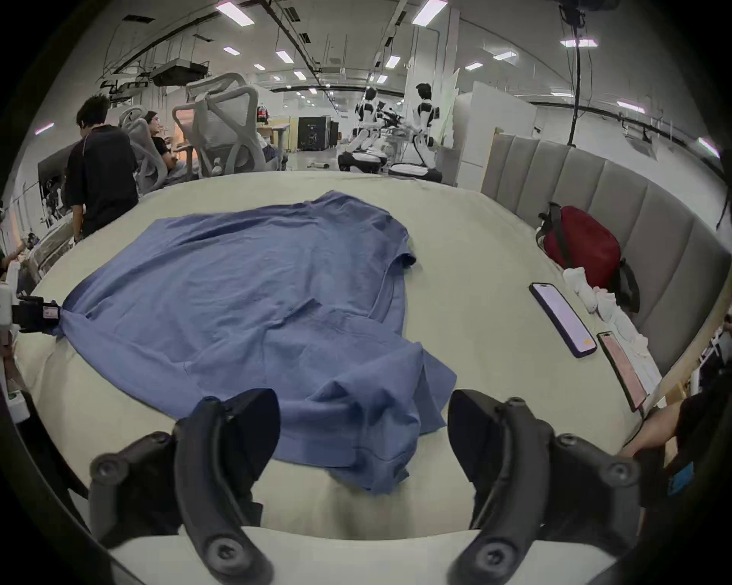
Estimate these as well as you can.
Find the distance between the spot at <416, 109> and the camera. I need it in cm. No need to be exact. 201cm
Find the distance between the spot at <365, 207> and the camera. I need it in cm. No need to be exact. 40cm
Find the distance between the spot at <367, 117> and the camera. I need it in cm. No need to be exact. 263cm
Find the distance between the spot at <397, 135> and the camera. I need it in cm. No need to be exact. 286cm
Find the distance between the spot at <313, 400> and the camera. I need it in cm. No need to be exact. 13cm
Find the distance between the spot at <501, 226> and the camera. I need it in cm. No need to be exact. 55cm
